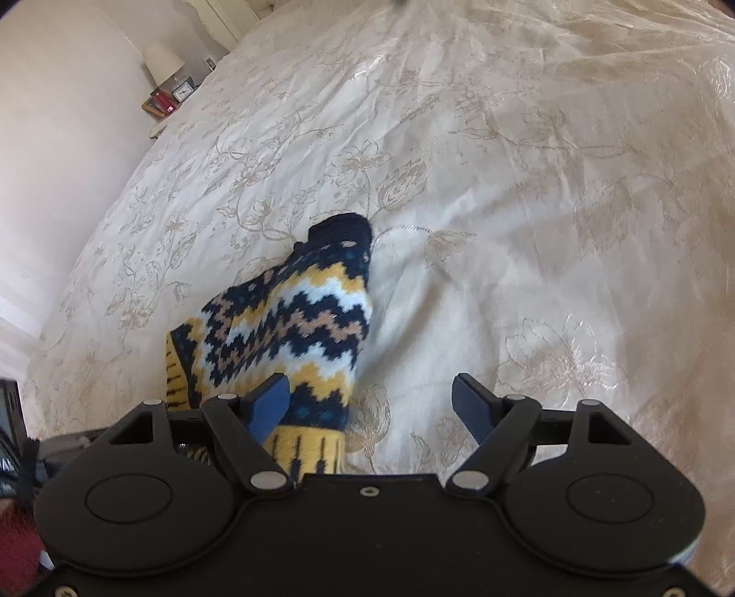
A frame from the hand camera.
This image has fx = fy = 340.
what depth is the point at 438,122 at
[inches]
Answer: It's 12.1 inches away.
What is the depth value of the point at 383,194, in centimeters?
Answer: Close to 29.2 centimeters.
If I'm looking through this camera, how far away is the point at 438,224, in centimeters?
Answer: Maybe 25.3 centimeters.
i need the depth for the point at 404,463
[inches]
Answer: I'd say 6.9 inches.
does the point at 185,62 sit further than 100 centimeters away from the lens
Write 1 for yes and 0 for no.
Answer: 1
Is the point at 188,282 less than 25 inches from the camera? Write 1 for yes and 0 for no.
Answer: 1
